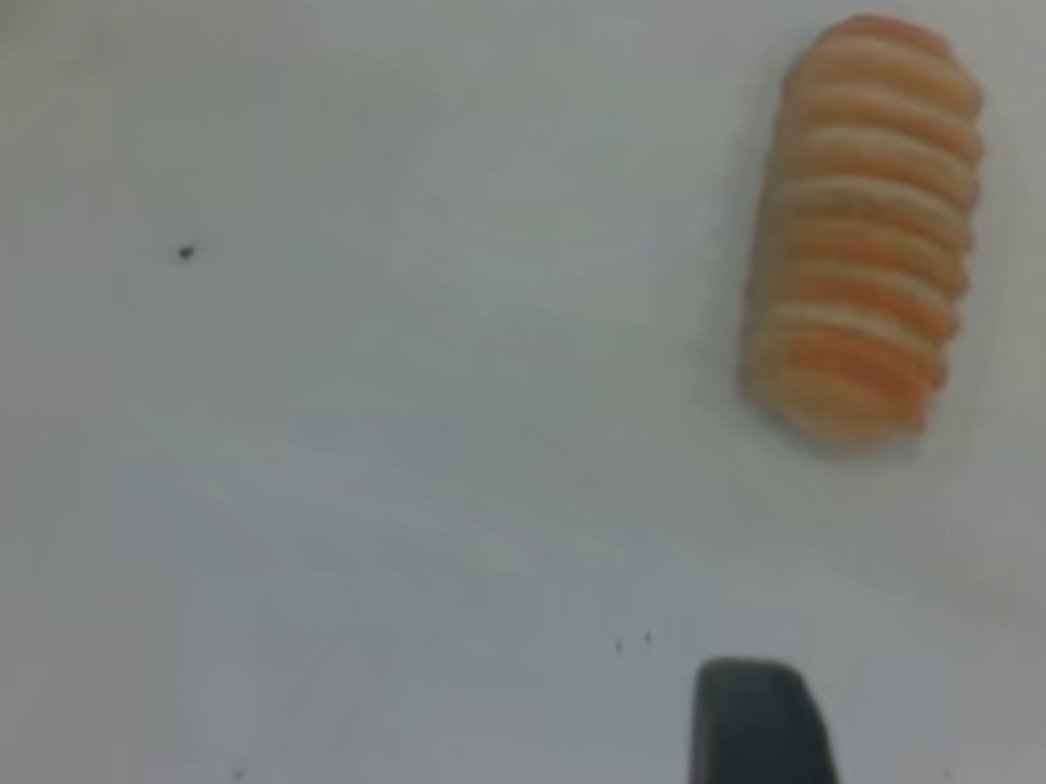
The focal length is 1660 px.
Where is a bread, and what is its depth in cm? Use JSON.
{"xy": [858, 282], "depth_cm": 47.9}
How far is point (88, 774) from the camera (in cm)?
46.4
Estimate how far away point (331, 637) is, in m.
0.480
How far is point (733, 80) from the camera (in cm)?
56.6
